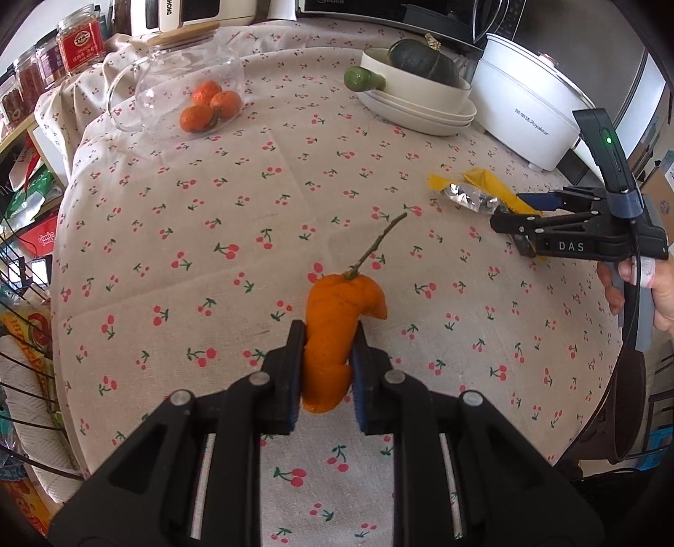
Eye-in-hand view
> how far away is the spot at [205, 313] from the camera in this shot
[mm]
146 mm
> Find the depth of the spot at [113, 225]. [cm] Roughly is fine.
17 cm
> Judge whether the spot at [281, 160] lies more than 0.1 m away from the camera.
yes
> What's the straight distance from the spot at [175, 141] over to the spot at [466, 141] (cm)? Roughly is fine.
37 cm
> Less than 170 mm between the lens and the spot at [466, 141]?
no
